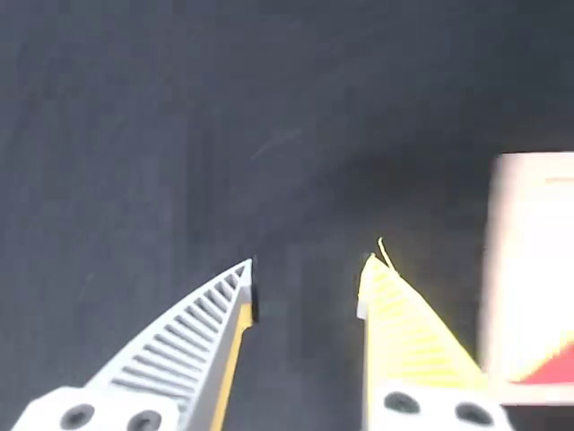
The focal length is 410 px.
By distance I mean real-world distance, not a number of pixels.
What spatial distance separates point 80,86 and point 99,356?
130 mm

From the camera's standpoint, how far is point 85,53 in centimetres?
17.5

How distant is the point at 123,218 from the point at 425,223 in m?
0.139

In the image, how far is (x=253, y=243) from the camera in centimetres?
19.0

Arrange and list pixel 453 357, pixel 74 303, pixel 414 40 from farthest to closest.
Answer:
pixel 74 303 > pixel 414 40 > pixel 453 357

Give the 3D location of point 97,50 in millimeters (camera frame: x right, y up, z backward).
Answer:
(-77, 68, -175)

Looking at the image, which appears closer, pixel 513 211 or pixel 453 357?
pixel 453 357

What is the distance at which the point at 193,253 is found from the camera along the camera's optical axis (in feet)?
0.628

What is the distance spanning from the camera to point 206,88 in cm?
17.7

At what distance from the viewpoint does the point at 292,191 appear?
185mm

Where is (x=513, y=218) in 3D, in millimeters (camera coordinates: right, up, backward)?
(106, -4, -184)

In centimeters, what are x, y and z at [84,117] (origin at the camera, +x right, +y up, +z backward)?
(-8.5, 4.1, -18.1)

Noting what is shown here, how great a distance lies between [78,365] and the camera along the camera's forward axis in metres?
0.207

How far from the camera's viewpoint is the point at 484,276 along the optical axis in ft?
0.623

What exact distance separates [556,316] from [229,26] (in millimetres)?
198

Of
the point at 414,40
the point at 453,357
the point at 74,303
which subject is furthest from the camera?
the point at 74,303

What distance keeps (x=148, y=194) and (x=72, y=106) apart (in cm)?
5.0

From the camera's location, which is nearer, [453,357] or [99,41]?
[453,357]

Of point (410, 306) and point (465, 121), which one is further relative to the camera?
point (465, 121)

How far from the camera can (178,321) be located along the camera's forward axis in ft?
0.325

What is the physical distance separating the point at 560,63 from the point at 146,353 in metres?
0.193

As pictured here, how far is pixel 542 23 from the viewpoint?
0.553ft

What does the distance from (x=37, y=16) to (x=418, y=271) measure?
20.1cm
